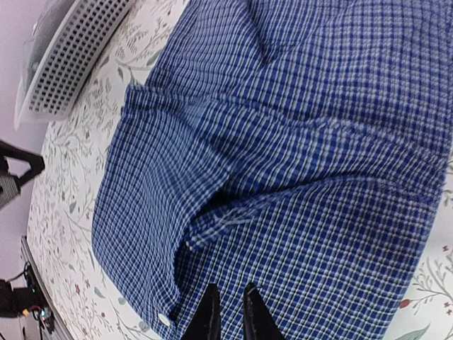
If the gripper stays where it is, which is closer to its fingertips, the white perforated plastic basket near column 90, row 23 or the white button near column 163, row 318? Answer in JSON.
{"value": "white button"}
Would moving the gripper ahead by 4 in leave its fingertips short of the dark blue checked shirt near column 280, row 146? Answer in JSON.
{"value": false}
With respect to the picture, does the dark blue checked shirt near column 280, row 146 head down or up to reach the white perforated plastic basket near column 90, row 23? Answer in JSON.
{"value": "up"}
Say right or left: where are the gripper jaws relative to the dark blue checked shirt near column 280, row 146 in the photo? Answer in JSON.
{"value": "left"}
